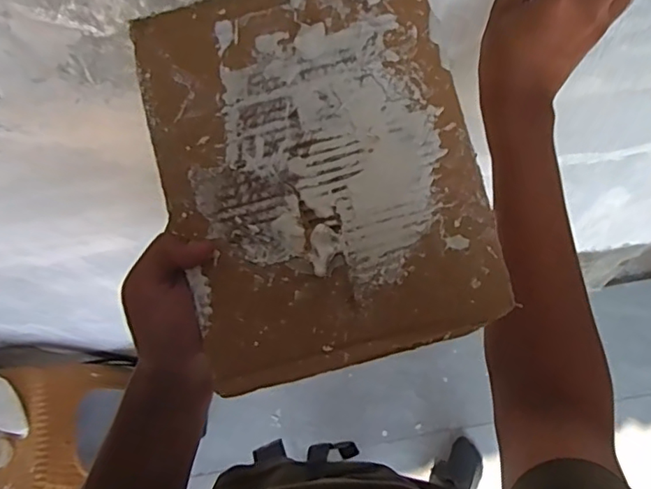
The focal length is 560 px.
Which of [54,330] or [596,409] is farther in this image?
[54,330]

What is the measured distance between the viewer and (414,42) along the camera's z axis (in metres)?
0.342

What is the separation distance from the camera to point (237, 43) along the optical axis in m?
0.360

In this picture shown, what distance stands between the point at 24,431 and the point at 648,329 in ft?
4.704

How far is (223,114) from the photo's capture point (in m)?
0.355

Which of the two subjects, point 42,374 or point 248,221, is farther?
point 42,374

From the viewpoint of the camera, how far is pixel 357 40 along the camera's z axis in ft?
1.138

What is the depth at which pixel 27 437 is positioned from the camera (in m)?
1.120

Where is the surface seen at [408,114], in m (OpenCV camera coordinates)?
(0.053, -0.080, 0.337)

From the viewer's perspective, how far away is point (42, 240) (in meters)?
0.761

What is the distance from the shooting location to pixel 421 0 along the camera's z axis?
345 millimetres

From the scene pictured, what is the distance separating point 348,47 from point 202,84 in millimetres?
96

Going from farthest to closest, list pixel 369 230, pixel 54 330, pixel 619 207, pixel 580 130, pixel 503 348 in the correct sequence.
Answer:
pixel 54 330 → pixel 619 207 → pixel 580 130 → pixel 503 348 → pixel 369 230

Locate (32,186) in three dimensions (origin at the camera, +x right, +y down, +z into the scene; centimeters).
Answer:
(-30.7, -6.3, 63.3)

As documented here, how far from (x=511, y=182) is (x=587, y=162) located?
0.389 meters

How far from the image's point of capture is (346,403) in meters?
1.482

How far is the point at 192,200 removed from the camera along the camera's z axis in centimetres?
35.8

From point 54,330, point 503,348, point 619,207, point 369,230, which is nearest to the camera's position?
point 369,230

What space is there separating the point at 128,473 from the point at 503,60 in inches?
15.36

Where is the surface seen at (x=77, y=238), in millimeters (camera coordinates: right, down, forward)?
(-316, -9, 766)

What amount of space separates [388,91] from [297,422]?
4.191ft

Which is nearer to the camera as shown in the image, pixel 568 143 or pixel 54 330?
pixel 568 143

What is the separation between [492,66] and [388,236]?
0.156m
